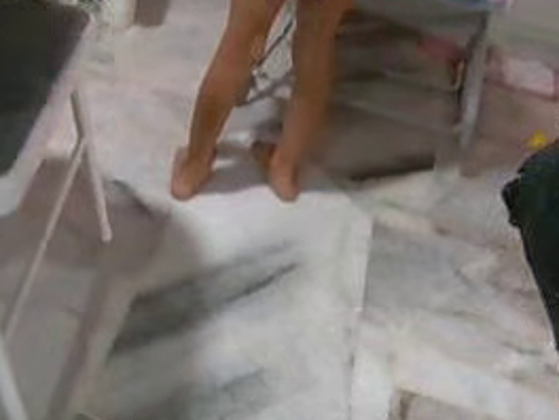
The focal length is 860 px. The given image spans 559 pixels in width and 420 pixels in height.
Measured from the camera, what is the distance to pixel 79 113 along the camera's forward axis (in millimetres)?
1123

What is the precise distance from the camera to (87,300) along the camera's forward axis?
1192mm

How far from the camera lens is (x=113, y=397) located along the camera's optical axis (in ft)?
3.53

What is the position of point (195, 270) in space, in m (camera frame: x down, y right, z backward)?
(0.088, -0.126, -1.286)

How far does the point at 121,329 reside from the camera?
116.5 cm

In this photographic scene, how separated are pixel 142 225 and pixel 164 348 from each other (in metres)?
0.25

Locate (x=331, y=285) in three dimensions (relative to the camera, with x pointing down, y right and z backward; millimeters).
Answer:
(110, 73, -1327)

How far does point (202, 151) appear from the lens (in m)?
1.37

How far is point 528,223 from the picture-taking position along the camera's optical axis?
111 millimetres

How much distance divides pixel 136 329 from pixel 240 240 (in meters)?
0.26

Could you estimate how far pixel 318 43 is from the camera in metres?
1.31

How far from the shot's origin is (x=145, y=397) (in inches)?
42.83

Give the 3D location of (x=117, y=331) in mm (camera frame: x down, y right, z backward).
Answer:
(162, -218, -1160)

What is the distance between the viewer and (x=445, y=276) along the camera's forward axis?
1.40m

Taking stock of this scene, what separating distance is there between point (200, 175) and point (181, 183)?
3.4cm
